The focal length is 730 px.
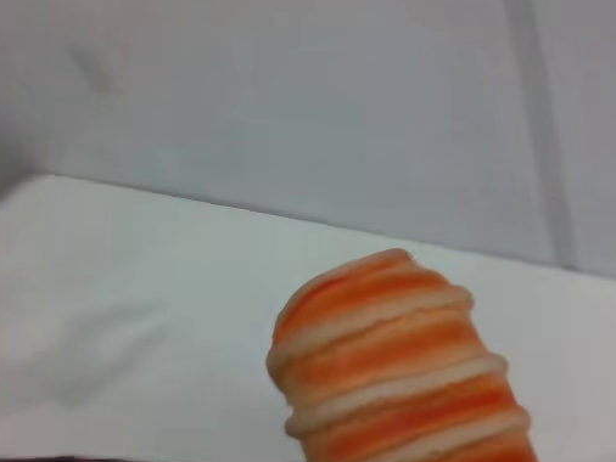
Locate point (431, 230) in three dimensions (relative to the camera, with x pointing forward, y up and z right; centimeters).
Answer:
(55.4, 0.0, 9.3)

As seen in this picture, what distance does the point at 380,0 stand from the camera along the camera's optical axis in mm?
429

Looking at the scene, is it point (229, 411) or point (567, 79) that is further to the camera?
point (229, 411)

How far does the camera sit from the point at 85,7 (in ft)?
1.901

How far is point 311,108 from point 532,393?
0.788ft

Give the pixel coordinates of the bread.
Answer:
[410,399]

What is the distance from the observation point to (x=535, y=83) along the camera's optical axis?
41.7 cm

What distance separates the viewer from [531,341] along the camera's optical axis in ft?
1.545

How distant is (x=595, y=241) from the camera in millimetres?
478

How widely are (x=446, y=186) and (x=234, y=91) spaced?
0.566 feet

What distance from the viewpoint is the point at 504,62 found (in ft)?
1.369

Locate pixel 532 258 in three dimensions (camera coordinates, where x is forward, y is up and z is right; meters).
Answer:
(0.518, -0.019, 0.156)

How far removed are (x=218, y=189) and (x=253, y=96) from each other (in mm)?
141

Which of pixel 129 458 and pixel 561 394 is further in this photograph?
pixel 129 458

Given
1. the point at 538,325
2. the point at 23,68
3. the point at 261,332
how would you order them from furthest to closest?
the point at 23,68 > the point at 261,332 > the point at 538,325

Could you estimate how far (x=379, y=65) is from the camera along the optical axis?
0.463 meters

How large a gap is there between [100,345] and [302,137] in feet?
0.758

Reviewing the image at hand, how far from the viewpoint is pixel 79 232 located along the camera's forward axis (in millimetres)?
725

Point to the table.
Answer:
(143, 302)
